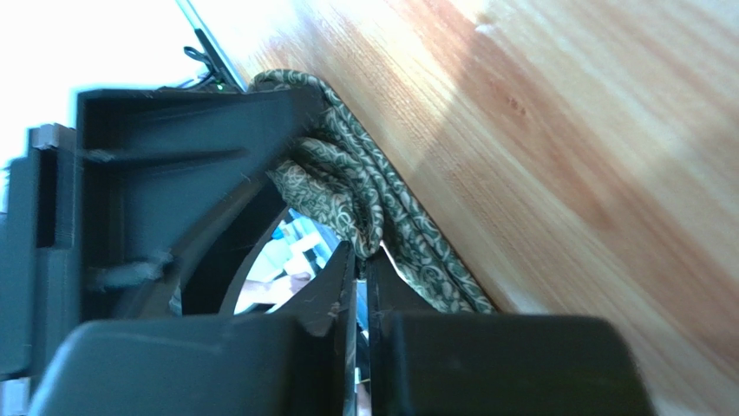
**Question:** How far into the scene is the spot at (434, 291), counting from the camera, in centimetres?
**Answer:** 12.4 centimetres

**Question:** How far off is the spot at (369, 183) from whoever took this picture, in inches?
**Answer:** 5.2 inches

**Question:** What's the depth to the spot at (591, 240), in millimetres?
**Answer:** 62 millimetres

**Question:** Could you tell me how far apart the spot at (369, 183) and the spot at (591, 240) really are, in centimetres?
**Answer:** 8.1 centimetres

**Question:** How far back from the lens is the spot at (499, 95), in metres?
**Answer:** 0.064 metres

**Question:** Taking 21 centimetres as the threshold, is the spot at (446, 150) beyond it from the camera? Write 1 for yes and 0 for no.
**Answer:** 0

